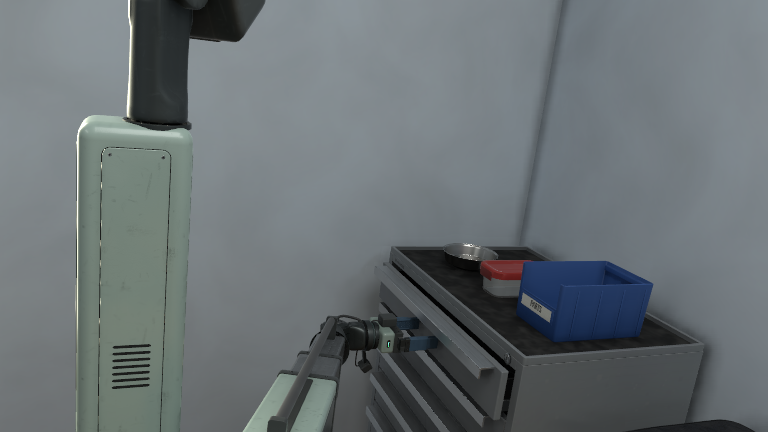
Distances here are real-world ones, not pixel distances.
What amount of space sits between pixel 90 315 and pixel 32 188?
0.99 metres

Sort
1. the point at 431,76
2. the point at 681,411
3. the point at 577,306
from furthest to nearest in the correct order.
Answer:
the point at 431,76 → the point at 681,411 → the point at 577,306

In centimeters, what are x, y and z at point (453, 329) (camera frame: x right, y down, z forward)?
(15.1, 24.7, 137.8)

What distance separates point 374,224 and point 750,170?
95.3 centimetres

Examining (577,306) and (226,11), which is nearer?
(226,11)

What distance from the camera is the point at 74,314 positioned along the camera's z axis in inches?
62.92

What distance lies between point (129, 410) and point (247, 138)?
3.362 feet

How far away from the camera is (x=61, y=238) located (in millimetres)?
1539

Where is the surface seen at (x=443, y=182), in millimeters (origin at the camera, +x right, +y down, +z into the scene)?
(176, -99, 1879)

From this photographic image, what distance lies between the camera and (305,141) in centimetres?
169.4

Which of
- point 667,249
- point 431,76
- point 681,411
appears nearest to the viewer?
point 681,411

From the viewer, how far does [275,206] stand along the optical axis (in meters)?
1.71

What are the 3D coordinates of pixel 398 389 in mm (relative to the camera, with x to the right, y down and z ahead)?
(39, 471, 1721)

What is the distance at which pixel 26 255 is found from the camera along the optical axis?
1521 mm

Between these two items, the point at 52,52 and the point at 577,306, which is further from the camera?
the point at 52,52

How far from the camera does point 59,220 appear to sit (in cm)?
152.7

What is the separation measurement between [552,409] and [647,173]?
64.7 cm

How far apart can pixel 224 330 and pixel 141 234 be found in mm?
1154

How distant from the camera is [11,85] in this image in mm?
1416

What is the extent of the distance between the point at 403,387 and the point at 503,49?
0.99 metres

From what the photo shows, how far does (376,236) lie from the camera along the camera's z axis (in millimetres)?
1847

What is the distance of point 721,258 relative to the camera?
1347mm

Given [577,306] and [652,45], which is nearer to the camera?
[577,306]
